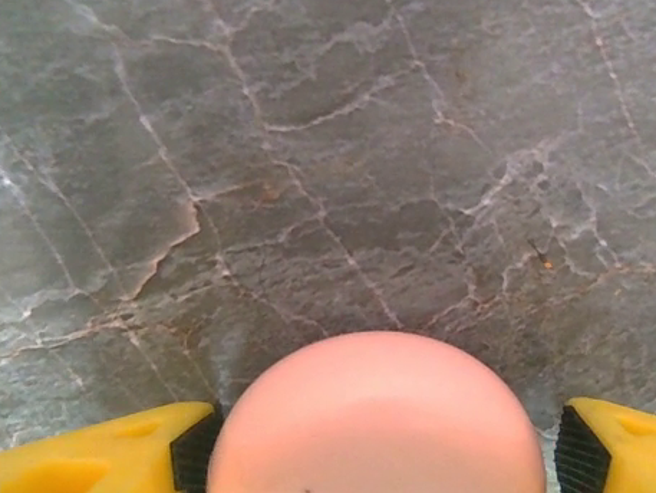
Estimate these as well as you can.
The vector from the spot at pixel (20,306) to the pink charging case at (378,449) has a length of fifty-eight millimetres.
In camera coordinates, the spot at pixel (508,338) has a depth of eighty-eight millimetres.
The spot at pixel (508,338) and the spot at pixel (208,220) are fifty millimetres apart.
